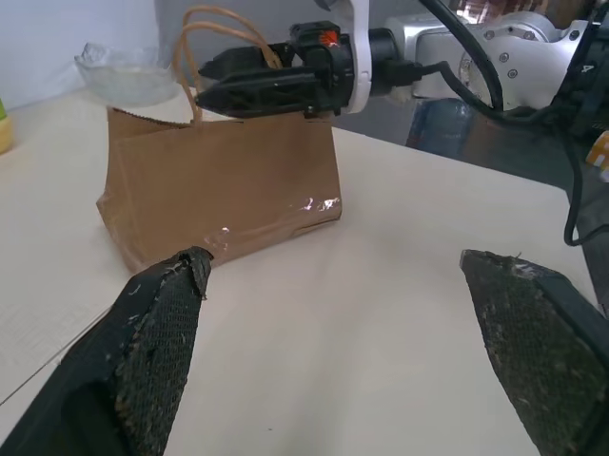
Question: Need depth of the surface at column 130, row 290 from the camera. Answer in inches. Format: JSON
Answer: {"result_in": 2.9}

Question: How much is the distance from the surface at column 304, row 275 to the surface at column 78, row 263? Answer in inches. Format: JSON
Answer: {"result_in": 7.6}

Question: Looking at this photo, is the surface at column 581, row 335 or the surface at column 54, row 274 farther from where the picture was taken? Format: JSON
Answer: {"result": "surface at column 54, row 274"}

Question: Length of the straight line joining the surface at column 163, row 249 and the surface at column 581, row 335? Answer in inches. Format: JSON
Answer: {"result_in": 11.5}

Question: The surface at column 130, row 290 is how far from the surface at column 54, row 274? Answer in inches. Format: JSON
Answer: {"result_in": 11.6}

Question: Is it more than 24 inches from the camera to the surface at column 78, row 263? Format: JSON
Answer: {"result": false}

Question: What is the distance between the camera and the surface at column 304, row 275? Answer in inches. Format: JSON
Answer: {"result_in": 13.3}

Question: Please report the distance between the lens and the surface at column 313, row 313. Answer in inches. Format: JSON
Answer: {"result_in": 12.1}

